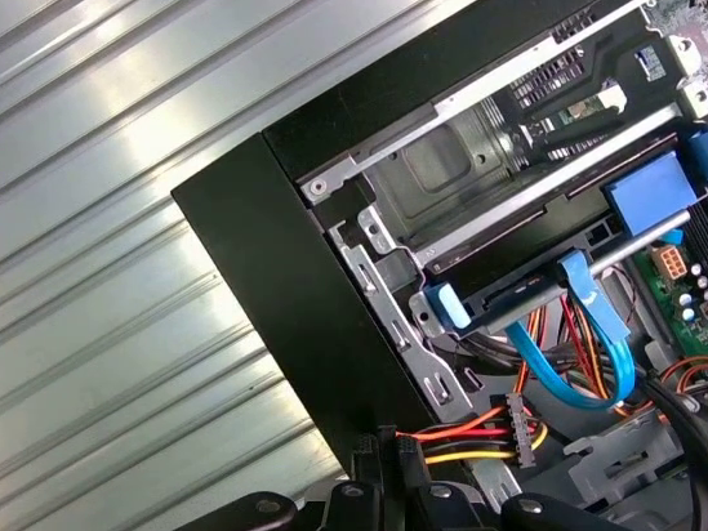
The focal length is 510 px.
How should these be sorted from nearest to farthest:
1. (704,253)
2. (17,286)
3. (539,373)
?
(539,373)
(704,253)
(17,286)

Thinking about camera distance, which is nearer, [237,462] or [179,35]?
[179,35]

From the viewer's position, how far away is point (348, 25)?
32.5 centimetres

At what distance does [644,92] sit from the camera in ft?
0.64

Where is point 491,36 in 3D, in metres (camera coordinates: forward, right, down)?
(0.158, 0.043, -0.072)

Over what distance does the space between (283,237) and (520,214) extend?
0.280 ft

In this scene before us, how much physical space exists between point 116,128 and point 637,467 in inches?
15.06

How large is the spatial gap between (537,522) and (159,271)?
30.0 cm

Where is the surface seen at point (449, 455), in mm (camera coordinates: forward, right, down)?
(167, 31, 62)

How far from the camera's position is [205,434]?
0.35m

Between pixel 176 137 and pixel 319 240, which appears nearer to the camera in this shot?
pixel 319 240

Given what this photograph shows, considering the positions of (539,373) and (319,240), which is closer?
(319,240)

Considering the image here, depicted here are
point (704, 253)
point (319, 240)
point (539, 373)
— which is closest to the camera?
point (319, 240)

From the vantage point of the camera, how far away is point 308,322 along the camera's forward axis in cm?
16.7

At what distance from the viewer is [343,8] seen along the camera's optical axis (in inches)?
12.74

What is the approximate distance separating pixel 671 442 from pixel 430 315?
20.6cm

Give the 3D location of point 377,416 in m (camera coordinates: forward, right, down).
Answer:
(0.170, 0.008, 0.051)

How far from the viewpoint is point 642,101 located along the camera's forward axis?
0.643 ft

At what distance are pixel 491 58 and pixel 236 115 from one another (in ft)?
0.70

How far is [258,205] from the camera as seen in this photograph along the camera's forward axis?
16.3cm

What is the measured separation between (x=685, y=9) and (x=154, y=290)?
0.38 metres

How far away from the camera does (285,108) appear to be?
0.33 meters

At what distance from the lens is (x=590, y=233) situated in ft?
0.61
